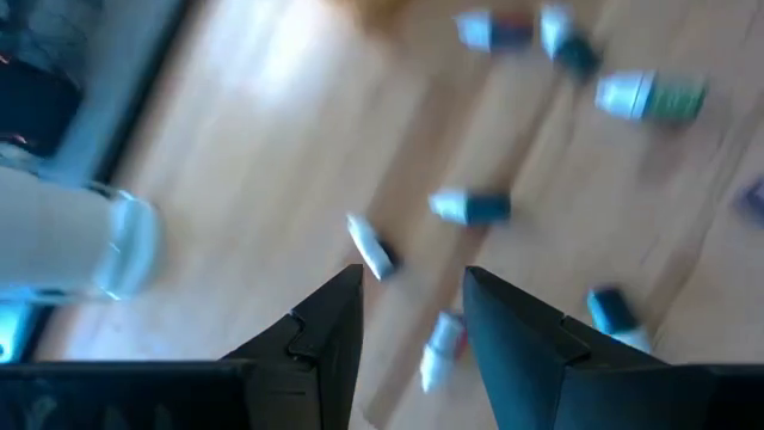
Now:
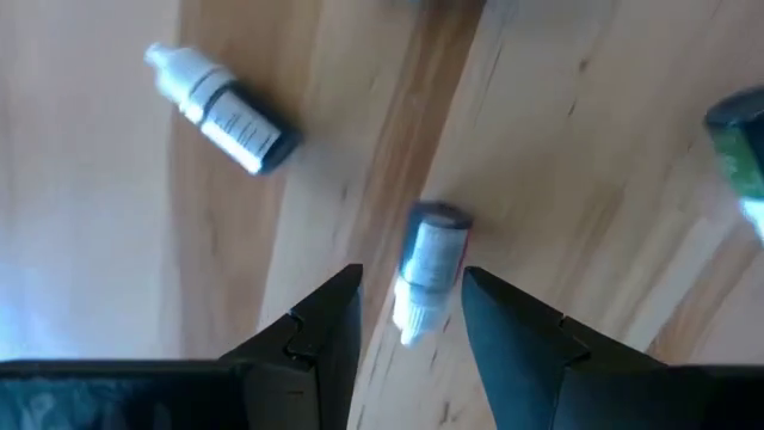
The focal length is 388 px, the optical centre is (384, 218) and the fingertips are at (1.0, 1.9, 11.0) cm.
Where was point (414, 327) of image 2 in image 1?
[431, 375]
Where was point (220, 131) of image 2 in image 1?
[368, 257]
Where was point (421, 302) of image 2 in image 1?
[437, 361]
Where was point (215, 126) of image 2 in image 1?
[367, 254]
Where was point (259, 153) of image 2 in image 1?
[380, 271]
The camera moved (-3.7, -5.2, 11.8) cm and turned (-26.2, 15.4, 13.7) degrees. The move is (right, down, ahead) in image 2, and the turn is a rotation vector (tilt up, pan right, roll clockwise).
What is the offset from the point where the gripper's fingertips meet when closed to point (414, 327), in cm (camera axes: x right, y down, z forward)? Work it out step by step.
Match in image 1: (431, 375)
Lens distortion: small
Corrected for the turn = (431, 375) rotated by (26.2, -15.4, -13.7) degrees = (338, 188)
Shift in y = 188 - 327 = -139 px
Pixels from centre = 188 - 218 = -30 px
Depth = (focal length * move down - pixels from centre * move ahead) / shift = (388 * (-5.2) - (-30) * 11.8) / (-139) = (-2017.6 - (-354)) / (-139) = -1663.6 / (-139) = 12.0 cm
Right of the camera = (x - centre x) * depth / focal length = (414 - 384) * 12.0 / 388 = 0.9 cm
Down from the camera = (y - centre y) * depth / focal length = (327 - 218) * 12.0 / 388 = 3.4 cm
Offset = (right, down, depth) - fingertips = (0.9, 3.4, 12.0) - (1.0, 1.9, 11.0) = (-0.1, 1.5, 1.0) cm
Between the fingers? maybe
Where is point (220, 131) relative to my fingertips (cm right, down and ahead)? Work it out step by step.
Match in image 1: (368, 257)
Lens distortion: small
Corrected for the turn = (368, 257) rotated by (26.2, -15.4, -13.7) degrees = (242, 88)
Shift in y = 88 - 131 = -43 px
Pixels from centre = 88 - 218 = -130 px
Depth = (focal length * move down - pixels from centre * move ahead) / shift = (388 * (-5.2) - (-130) * 11.8) / (-43) = (-2017.6 - (-1534)) / (-43) = -483.6 / (-43) = 11.2 cm
Right of the camera = (x - centre x) * depth / focal length = (220 - 384) * 11.2 / 388 = -4.7 cm
Down from the camera = (y - centre y) * depth / focal length = (131 - 218) * 11.2 / 388 = -2.5 cm
Offset = (right, down, depth) - fingertips = (-4.7, -2.5, 11.2) - (1.0, 1.9, 11.0) = (-5.7, -4.4, 0.2) cm
Between the fingers? no
